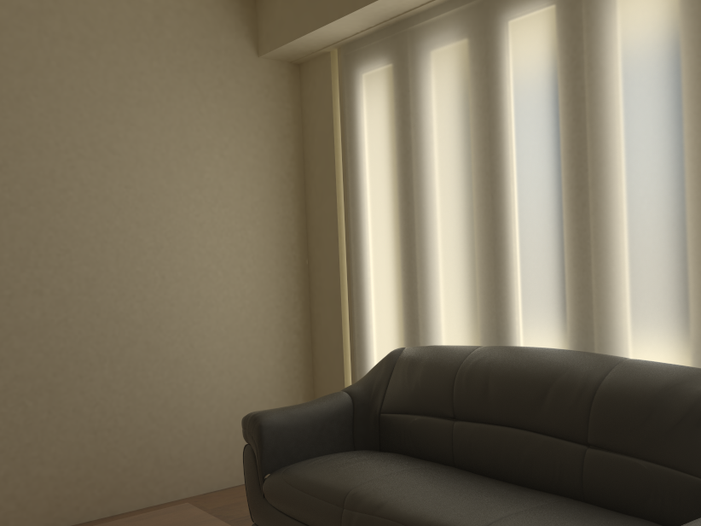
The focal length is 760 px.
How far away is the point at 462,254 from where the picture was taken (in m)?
3.74

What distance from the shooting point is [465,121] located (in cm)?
370

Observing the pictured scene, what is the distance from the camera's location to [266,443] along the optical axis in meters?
3.37

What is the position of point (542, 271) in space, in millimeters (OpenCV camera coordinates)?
(856, 36, 3347)

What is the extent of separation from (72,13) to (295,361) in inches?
93.3

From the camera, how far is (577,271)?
3197mm

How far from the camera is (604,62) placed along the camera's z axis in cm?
306

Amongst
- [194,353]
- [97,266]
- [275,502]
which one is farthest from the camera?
[194,353]

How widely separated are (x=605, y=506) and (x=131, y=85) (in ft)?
10.6

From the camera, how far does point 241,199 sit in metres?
4.62

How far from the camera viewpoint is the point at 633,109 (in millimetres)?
2964

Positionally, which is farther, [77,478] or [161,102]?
[161,102]

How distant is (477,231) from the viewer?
3.66 m

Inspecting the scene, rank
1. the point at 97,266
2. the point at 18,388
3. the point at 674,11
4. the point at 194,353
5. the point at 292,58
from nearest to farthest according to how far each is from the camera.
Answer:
the point at 674,11 → the point at 18,388 → the point at 97,266 → the point at 194,353 → the point at 292,58

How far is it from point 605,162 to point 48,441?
3034 mm

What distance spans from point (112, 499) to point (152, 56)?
2.45 metres

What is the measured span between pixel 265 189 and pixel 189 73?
0.81 metres

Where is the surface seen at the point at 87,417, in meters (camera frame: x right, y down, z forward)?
(-1.40, 0.82, 4.03)

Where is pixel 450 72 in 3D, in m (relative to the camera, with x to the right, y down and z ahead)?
(0.50, -0.95, 3.77)

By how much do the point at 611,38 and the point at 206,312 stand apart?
265cm

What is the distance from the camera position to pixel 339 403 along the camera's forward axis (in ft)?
12.0

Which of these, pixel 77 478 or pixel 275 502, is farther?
pixel 77 478

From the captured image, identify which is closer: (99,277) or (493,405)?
(493,405)
